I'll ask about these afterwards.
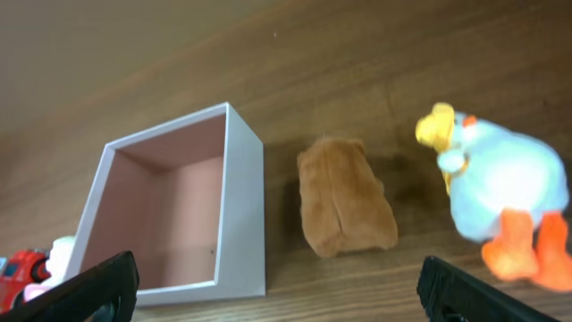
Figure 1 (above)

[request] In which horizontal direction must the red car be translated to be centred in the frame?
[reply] right
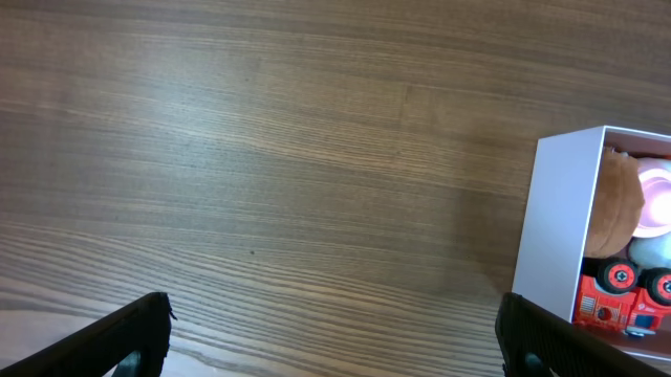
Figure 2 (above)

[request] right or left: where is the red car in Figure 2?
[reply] right
